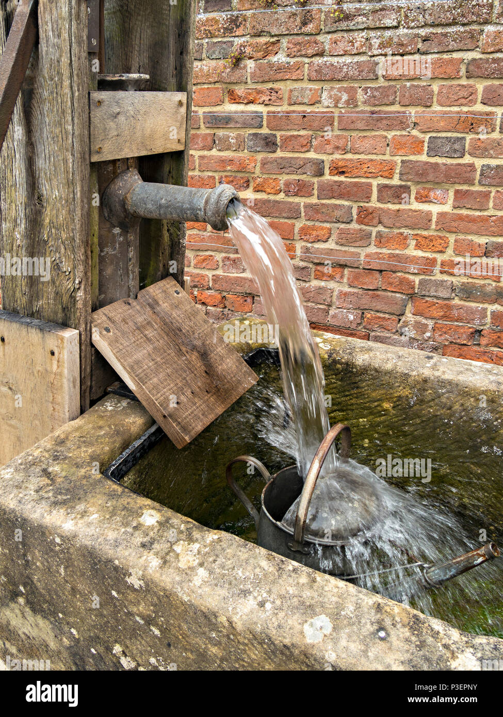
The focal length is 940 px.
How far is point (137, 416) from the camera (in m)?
1.911
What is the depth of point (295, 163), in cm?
289.3
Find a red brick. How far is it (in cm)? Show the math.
Pixel: (421, 68)
Endpoints: (383, 69), (460, 66)
Size in pixels = √((460 − 383)² + (69 − 66)²) = 77 px
Actual size ≈ 21.9 cm
Distance from the camera = focal length × actual size / size in pixels = 940 × 21.9 / 77 = 267.4 cm
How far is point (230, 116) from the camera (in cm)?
296.3
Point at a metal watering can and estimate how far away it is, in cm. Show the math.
Pixel: (343, 524)
Endpoints: (225, 472), (460, 573)
Size in pixels = √((460 − 225)² + (573 − 472)²) = 256 px
Actual size ≈ 47.7 cm
Distance from the camera = focal length × actual size / size in pixels = 940 × 47.7 / 256 = 175.1 cm
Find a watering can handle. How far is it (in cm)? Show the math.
Pixel: (317, 473)
Endpoints: (293, 539), (342, 423)
Size in pixels = √((342 − 293)² + (539 − 423)²) = 126 px
Actual size ≈ 22.2 cm
Distance from the camera = focal length × actual size / size in pixels = 940 × 22.2 / 126 = 165.6 cm
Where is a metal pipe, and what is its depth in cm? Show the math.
Pixel: (164, 202)
Endpoints: (102, 198), (238, 199)
Size in pixels = √((238 − 102)² + (199 − 198)²) = 136 px
Actual size ≈ 26.6 cm
Distance from the camera = focal length × actual size / size in pixels = 940 × 26.6 / 136 = 183.9 cm
